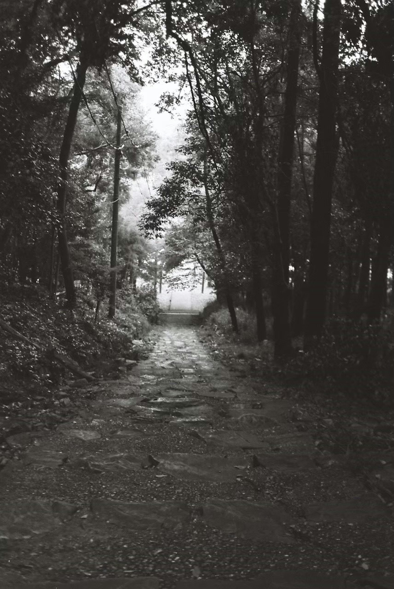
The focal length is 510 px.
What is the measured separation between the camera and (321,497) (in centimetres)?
393

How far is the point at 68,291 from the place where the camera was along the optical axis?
15758 mm

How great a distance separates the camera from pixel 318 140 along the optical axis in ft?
33.7

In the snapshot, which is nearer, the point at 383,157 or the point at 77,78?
the point at 383,157

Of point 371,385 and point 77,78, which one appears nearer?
point 371,385

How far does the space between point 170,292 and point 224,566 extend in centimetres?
5528

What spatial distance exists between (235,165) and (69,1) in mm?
4345

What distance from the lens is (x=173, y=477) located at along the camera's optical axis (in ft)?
14.1

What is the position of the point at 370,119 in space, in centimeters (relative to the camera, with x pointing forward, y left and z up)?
(770, -265, 267)

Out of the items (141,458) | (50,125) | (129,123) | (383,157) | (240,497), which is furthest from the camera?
(129,123)

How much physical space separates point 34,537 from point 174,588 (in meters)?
1.01

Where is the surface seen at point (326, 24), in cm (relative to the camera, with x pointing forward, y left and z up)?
(909, -232, 486)

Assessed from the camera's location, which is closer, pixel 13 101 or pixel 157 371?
pixel 13 101

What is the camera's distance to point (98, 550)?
9.69 feet

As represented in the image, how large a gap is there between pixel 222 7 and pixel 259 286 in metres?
9.98

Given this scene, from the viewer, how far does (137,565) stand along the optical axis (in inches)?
110

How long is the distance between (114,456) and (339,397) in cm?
467

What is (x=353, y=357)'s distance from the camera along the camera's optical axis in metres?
8.53

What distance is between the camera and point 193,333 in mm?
27922

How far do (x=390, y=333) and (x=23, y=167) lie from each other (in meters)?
6.89

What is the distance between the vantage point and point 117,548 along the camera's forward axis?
2.98 meters

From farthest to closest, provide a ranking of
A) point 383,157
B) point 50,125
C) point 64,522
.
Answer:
point 50,125 → point 383,157 → point 64,522

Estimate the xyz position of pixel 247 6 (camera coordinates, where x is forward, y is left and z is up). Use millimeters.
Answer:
(8414, -840, 4785)
